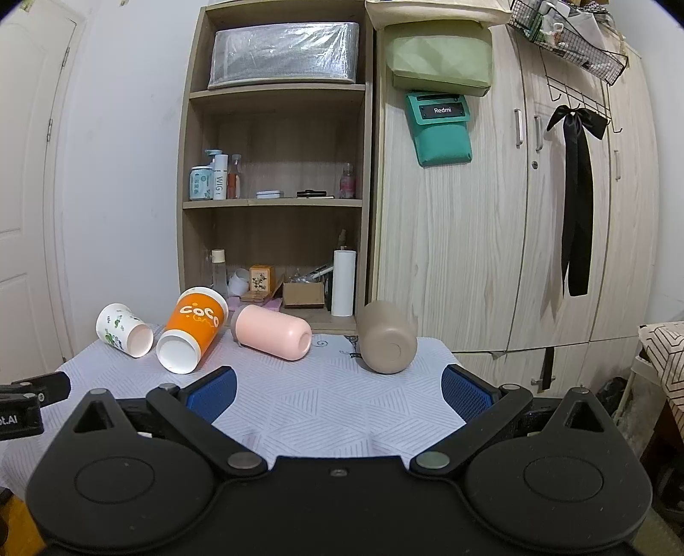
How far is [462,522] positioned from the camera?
0.131ft

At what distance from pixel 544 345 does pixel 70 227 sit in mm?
1963

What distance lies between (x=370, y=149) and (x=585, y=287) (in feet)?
2.165

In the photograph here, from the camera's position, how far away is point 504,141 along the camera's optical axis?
0.663 meters

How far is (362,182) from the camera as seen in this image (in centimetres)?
76.1

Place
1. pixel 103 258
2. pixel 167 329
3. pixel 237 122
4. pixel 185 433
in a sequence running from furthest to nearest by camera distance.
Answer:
pixel 103 258 > pixel 237 122 > pixel 167 329 > pixel 185 433

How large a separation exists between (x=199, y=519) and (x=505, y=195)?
853 mm

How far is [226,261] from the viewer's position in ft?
3.489

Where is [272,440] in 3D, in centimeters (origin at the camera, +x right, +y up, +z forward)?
(-6.5, -13.9, 28.4)

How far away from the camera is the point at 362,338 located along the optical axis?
16.80 inches

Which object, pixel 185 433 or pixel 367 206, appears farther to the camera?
pixel 367 206

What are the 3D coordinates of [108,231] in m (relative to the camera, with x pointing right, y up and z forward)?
(-0.997, 0.288, 1.093)

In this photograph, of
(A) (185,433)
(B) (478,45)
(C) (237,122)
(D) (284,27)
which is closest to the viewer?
(A) (185,433)

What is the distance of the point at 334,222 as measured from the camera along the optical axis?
105.4cm

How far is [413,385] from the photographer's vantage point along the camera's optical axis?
399 mm

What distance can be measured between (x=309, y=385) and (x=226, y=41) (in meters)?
0.874

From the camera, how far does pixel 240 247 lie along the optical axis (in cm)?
105.9

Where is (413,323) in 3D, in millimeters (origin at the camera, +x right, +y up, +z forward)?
(188, -65, 788)

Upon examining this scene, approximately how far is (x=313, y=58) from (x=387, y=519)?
88.4 cm

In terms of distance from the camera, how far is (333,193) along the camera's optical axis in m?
1.030

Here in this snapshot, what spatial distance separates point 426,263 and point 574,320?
568mm

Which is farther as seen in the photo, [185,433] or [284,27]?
[284,27]

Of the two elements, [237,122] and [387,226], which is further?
[237,122]
